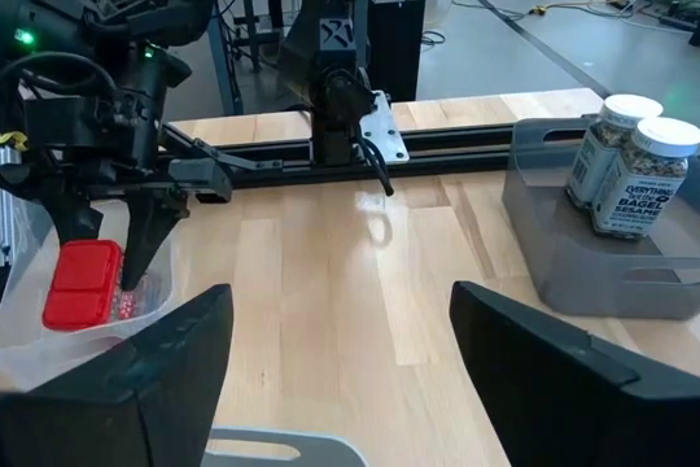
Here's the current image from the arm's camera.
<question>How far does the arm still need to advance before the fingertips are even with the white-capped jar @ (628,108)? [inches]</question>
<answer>~12.1 in</answer>
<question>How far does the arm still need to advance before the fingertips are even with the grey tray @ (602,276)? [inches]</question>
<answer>~7.8 in</answer>
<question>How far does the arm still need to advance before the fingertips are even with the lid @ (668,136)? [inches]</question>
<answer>~10.3 in</answer>
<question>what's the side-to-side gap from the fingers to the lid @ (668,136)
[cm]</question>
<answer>29.4 cm right</answer>
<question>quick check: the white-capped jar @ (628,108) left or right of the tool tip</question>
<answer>right</answer>
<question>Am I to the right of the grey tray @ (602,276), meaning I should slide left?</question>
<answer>no</answer>
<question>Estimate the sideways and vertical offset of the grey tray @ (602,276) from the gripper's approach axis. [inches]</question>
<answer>8.7 in right, then 3.6 in down</answer>
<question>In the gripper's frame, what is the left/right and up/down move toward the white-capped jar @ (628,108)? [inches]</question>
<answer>11.4 in right, then 1.1 in up</answer>
